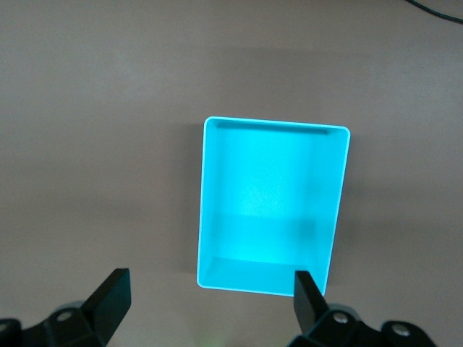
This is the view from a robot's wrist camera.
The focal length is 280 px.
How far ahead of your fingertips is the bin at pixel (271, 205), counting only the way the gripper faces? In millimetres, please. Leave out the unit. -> 391
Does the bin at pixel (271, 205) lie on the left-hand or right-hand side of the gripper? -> right
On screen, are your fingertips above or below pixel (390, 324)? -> above
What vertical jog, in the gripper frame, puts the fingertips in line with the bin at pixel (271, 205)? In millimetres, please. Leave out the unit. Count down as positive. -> 48
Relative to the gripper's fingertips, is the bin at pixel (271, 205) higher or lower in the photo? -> higher
